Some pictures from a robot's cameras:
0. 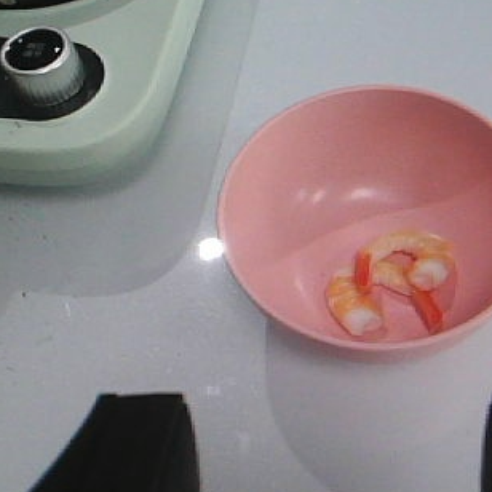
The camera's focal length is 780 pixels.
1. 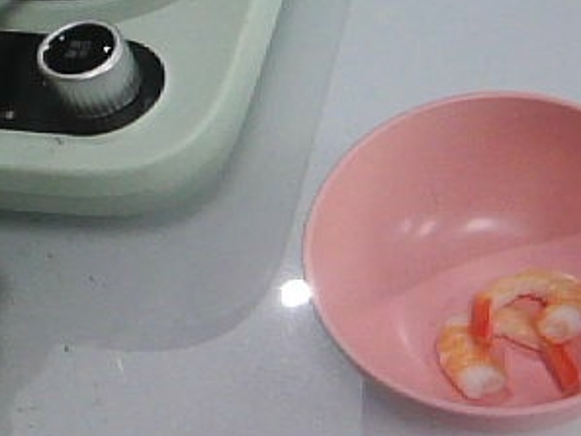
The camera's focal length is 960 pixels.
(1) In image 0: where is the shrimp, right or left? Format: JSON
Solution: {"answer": "right"}
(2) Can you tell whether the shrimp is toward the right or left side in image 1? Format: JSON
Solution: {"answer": "right"}
